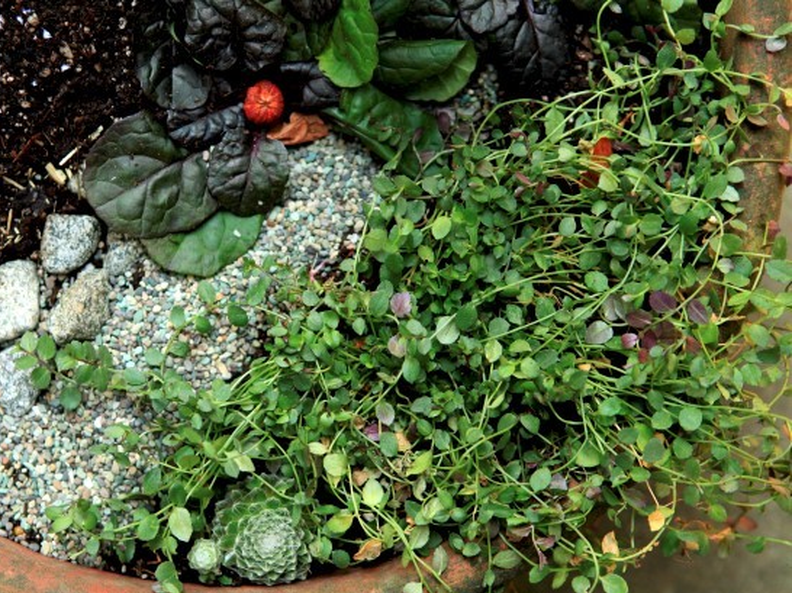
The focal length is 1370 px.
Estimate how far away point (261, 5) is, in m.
0.602
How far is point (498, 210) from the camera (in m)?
0.600
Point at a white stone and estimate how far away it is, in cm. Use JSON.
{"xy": [3, 305], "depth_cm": 62.5}
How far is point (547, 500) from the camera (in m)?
0.580
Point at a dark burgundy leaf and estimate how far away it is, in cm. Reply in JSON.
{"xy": [248, 173], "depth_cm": 62.1}
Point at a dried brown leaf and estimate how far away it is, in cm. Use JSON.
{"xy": [299, 129], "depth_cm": 63.2}
